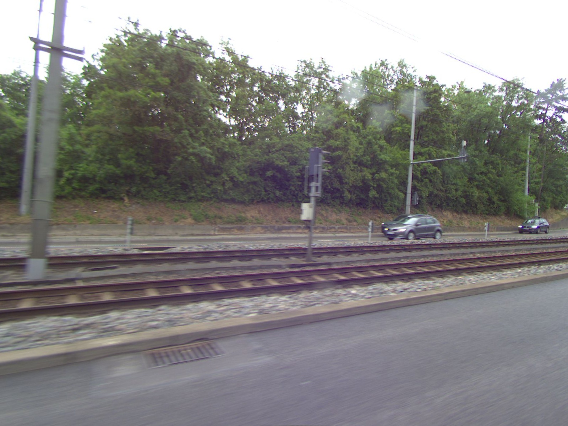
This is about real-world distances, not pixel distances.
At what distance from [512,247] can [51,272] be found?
1769 centimetres

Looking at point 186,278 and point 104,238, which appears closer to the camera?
point 186,278

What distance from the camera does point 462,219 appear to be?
113ft

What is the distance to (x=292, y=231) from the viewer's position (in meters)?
24.0

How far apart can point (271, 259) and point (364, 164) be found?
20.1m

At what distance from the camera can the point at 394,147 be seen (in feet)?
104

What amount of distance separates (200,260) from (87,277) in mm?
3117

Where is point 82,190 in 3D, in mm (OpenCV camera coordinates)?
(-11490, -1238, 20450)

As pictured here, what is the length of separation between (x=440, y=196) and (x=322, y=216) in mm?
14976

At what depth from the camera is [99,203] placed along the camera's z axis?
20.3 m

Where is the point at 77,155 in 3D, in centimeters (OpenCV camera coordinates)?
(-1177, -315, 2050)

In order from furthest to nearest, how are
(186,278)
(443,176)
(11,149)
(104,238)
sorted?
1. (443,176)
2. (11,149)
3. (104,238)
4. (186,278)

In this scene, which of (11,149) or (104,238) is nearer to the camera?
(104,238)

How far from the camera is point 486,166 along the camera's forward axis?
38036 millimetres

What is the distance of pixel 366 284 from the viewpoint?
761 centimetres

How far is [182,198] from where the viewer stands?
22.6 m

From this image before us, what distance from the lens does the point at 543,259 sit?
12199 millimetres

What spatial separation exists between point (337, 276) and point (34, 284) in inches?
257

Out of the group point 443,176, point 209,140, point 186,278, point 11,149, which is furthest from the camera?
point 443,176

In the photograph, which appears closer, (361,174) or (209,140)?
(209,140)

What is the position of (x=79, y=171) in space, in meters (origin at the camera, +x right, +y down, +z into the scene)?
(-11.24, -2.19, 19.77)

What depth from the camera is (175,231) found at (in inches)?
810

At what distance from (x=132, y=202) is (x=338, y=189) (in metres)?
14.8
